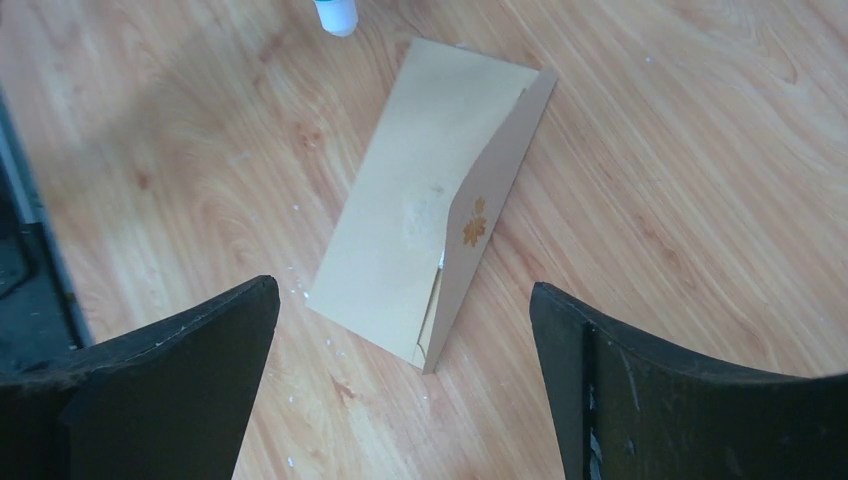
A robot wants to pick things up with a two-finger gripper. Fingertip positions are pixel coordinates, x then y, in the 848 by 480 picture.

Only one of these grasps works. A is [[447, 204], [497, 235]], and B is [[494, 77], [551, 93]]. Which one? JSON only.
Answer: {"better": "A", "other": "slips"}

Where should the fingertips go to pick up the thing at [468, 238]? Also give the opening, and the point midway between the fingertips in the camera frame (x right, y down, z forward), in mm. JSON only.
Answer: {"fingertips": [[443, 208], [502, 232]], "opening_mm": 44, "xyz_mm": [35, -12, 291]}

